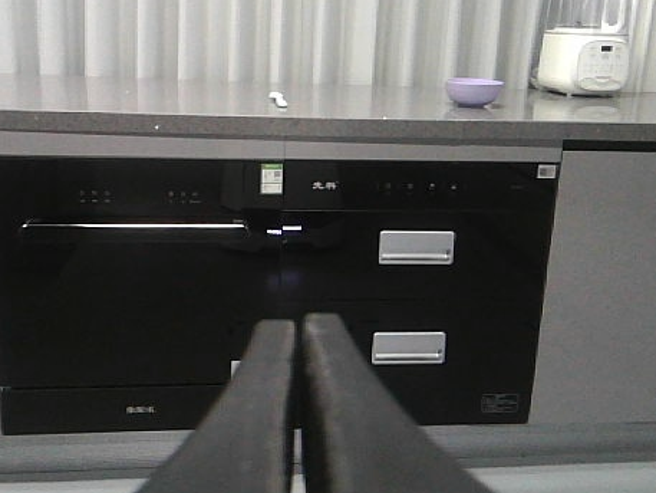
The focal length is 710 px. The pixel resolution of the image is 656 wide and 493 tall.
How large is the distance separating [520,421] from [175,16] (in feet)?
4.438

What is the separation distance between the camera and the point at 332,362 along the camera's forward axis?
0.101 meters

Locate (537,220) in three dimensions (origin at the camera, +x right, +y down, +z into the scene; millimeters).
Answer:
(445, -57, 1542)

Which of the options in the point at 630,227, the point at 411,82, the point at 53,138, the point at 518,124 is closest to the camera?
the point at 53,138

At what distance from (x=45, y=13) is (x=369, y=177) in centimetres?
105.1

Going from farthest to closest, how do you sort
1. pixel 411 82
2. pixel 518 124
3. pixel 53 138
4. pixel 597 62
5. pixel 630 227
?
pixel 411 82, pixel 597 62, pixel 630 227, pixel 518 124, pixel 53 138

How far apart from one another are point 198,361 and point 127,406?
18.3 cm

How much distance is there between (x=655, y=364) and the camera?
1.704 m

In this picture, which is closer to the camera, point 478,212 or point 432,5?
point 478,212

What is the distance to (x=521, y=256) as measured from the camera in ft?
5.140

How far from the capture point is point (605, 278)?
1.607m

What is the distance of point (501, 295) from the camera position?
62.68 inches

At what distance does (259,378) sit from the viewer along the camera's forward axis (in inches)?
3.76

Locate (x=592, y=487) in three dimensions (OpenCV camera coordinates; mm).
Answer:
(586, 533, 1680)

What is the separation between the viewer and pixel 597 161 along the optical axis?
1.507 meters

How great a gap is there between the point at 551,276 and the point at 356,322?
1.429 ft

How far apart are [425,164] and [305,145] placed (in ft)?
0.831

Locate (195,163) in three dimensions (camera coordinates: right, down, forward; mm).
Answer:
(-261, -164, 1390)

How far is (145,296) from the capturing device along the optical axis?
146.4 centimetres

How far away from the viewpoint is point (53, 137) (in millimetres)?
1329

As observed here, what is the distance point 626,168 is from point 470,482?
5.190 feet

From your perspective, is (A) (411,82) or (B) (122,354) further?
(A) (411,82)

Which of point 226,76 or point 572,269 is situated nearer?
point 572,269
